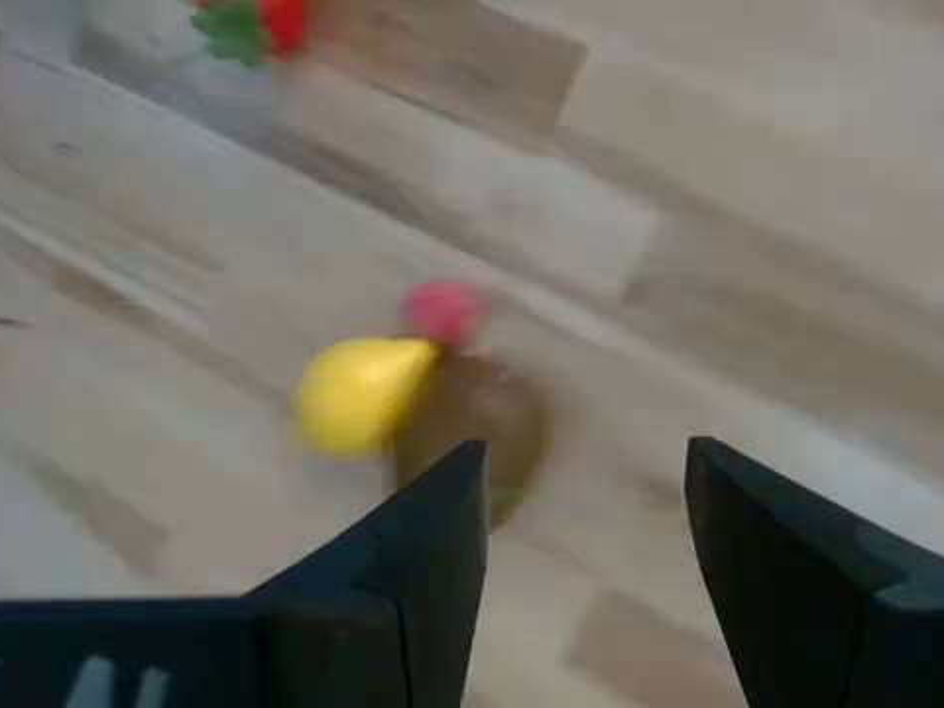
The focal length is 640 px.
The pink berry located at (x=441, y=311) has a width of 2.8 cm.
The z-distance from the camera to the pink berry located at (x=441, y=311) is 23.5 cm.
